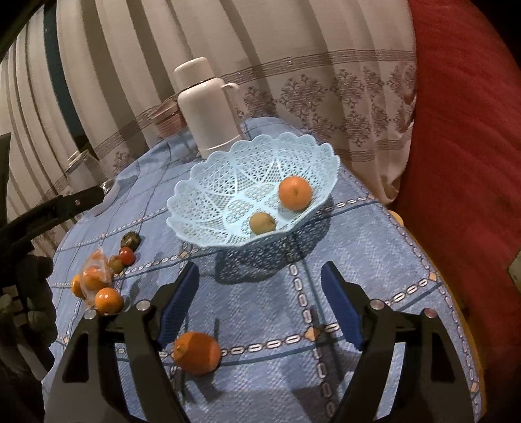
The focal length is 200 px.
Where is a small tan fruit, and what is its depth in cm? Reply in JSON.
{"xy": [262, 223], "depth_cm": 21.4}
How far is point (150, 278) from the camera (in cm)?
22.9
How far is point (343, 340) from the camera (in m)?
0.118
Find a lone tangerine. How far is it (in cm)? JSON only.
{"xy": [196, 351], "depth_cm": 11.9}
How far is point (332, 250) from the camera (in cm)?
18.6
